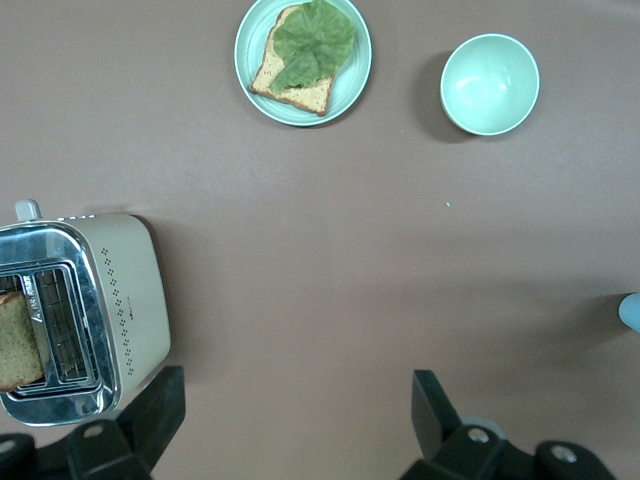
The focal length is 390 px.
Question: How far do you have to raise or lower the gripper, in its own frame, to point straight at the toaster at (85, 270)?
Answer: 0.3 in up.

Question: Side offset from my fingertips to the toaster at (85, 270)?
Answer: 10.5 in to the left.

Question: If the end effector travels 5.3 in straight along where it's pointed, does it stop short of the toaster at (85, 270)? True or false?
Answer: True.

